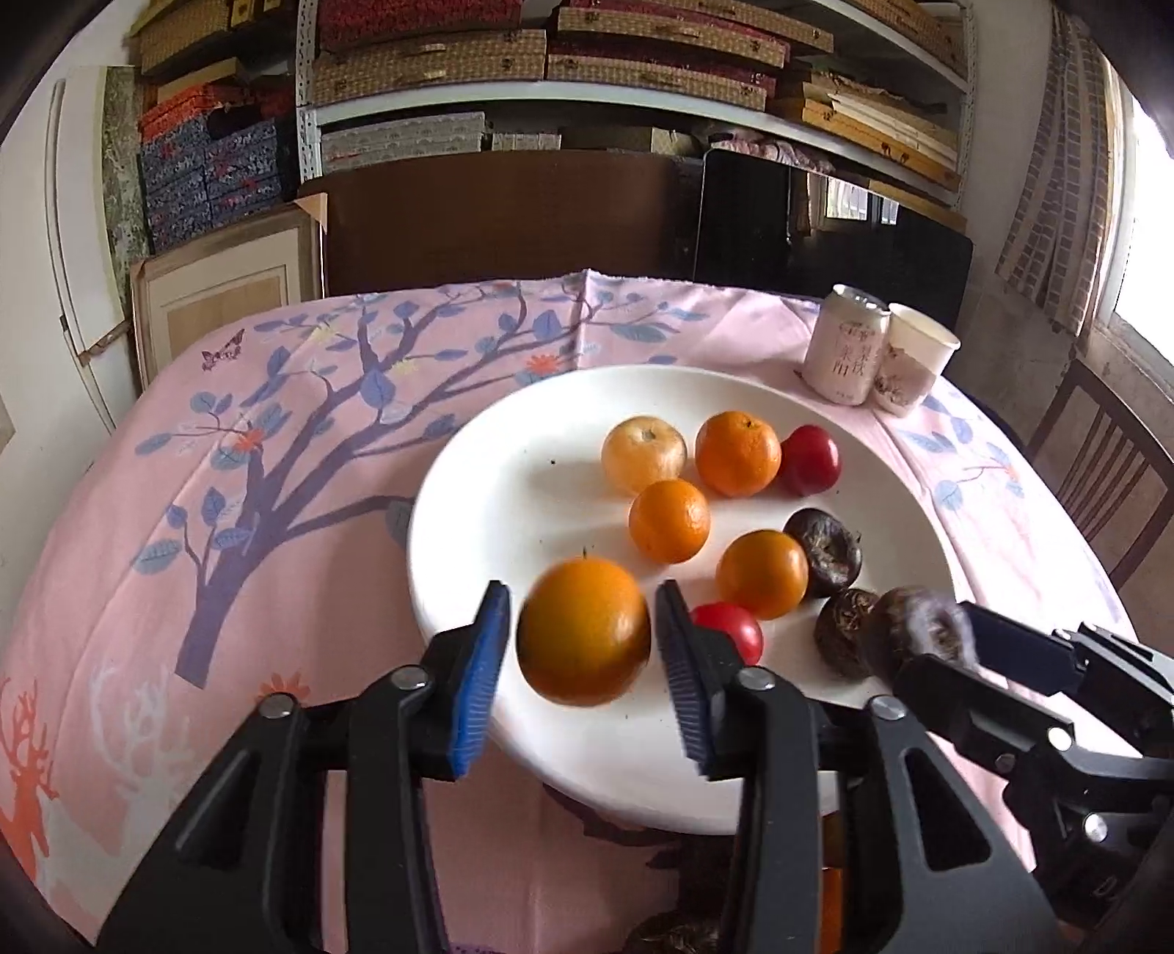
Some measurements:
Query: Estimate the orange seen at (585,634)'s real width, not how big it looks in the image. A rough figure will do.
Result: I'd estimate 3 centimeters.
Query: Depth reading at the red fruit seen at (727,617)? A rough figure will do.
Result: Somewhere near 15 centimeters.
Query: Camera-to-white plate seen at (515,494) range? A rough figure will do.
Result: Its depth is about 22 centimeters.
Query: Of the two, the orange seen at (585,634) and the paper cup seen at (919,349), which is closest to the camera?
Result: Going with the orange.
